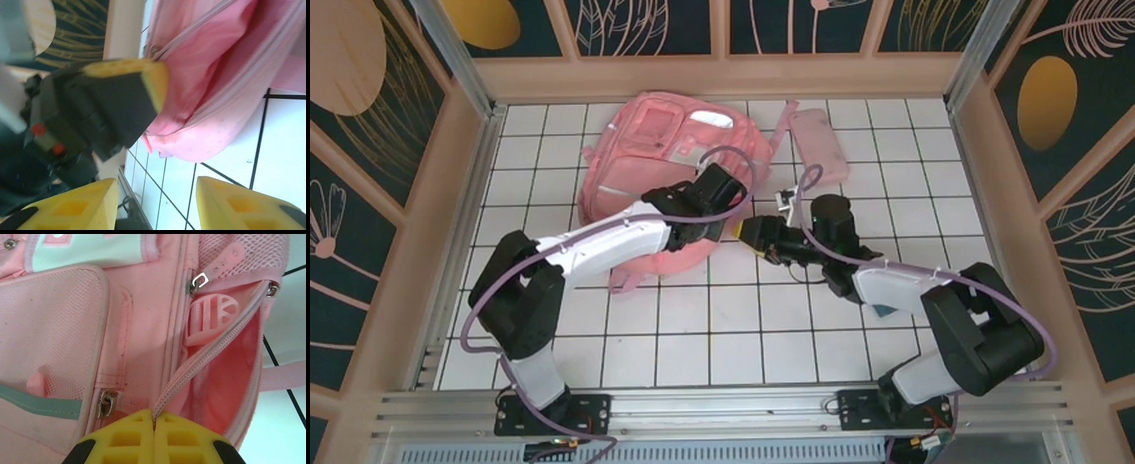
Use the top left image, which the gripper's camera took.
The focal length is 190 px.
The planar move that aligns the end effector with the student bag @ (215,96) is 50 mm right and 18 mm up.
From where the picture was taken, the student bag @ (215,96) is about 157 mm away.
